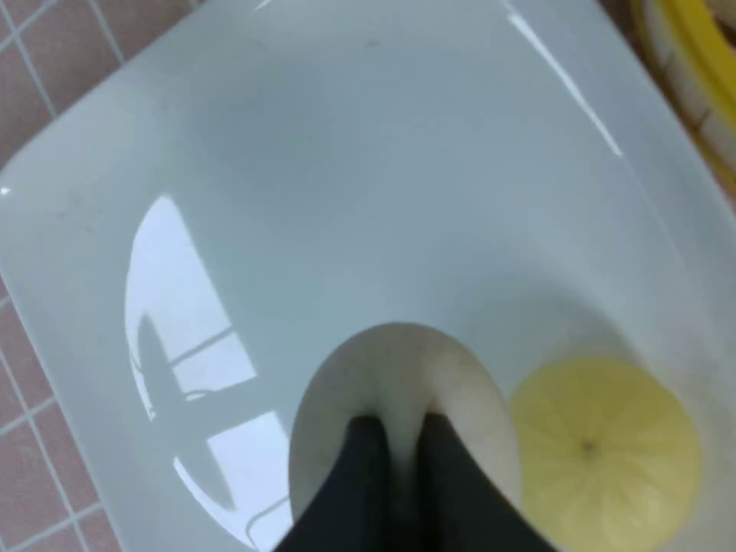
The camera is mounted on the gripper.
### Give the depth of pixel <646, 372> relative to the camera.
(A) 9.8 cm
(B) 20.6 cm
(B) 20.6 cm

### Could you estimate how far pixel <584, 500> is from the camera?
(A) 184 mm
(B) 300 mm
(A) 184 mm

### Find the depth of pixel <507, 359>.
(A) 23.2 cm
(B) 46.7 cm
(A) 23.2 cm

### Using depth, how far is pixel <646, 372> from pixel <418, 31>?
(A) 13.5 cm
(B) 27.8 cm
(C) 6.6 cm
(A) 13.5 cm

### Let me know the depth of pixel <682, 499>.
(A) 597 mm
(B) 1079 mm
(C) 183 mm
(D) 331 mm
(C) 183 mm

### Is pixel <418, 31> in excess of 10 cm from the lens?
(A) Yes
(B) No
(A) Yes

